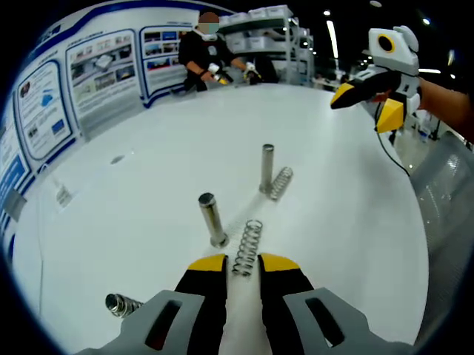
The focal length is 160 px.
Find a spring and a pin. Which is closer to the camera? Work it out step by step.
Spring: pixel (248, 243), depth: about 13.2 cm
Pin: pixel (211, 218), depth: about 10.7 cm
Comparison: 10.7 < 13.2
Closer: pin
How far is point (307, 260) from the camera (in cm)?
11.6
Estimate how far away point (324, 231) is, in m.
0.136
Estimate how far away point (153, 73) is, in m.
1.510
